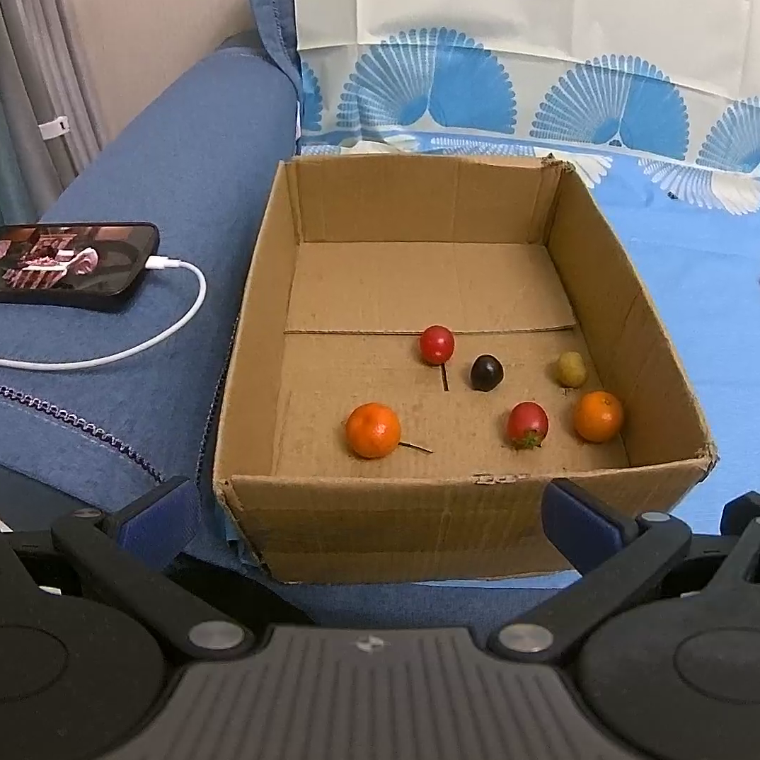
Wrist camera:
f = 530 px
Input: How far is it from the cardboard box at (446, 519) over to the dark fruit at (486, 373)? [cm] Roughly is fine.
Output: 16 centimetres
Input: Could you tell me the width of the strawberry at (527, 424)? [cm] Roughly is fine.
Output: 3 centimetres
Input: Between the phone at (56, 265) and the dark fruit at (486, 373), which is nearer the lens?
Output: the phone
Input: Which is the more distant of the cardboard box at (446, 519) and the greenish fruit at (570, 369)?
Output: the greenish fruit
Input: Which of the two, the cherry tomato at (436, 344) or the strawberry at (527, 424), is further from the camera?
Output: the cherry tomato
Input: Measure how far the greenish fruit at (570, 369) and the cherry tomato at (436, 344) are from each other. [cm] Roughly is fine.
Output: 11 centimetres
